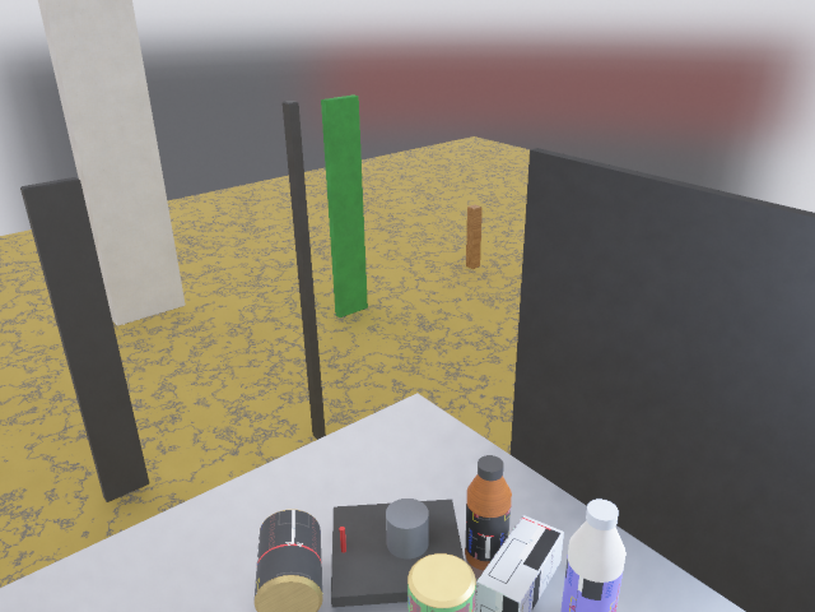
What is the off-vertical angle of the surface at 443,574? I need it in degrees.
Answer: 90
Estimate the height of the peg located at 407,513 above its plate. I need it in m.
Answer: 0.048
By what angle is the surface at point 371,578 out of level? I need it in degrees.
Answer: 0
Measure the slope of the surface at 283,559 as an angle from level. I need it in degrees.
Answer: 5
